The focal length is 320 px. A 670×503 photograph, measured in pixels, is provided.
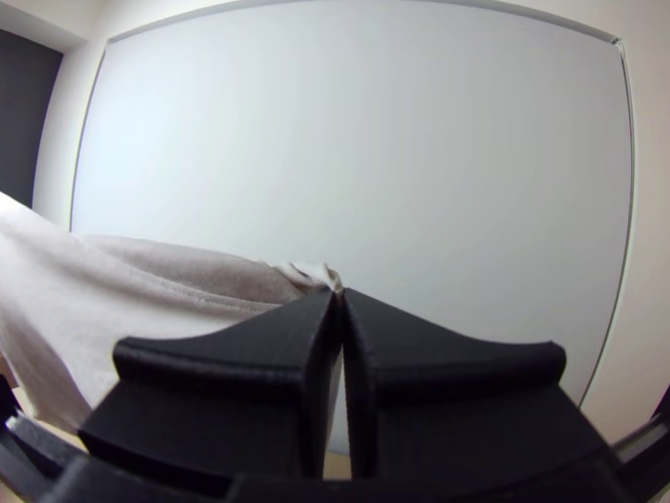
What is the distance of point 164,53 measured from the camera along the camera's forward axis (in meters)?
0.785

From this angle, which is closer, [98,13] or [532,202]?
[532,202]

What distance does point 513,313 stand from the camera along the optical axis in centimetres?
63.6

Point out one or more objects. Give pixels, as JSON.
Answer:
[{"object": "shirt", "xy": [89, 307]}]

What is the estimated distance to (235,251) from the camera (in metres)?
0.775

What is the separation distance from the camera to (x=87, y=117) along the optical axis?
2.980ft

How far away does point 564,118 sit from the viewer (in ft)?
1.819

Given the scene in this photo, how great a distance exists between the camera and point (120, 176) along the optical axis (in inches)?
34.05

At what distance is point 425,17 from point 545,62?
32.1 centimetres

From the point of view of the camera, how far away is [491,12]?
55.8cm

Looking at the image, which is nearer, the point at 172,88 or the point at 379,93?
the point at 379,93

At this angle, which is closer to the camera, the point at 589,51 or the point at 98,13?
the point at 589,51

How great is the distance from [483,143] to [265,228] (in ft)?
1.761

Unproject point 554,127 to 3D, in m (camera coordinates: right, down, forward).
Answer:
(0.504, -0.268, 0.565)

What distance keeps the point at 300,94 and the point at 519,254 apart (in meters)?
0.631

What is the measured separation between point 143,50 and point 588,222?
143.7cm

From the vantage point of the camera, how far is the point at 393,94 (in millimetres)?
648

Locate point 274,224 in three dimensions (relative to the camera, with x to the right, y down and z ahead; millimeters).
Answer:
(-143, -61, 744)
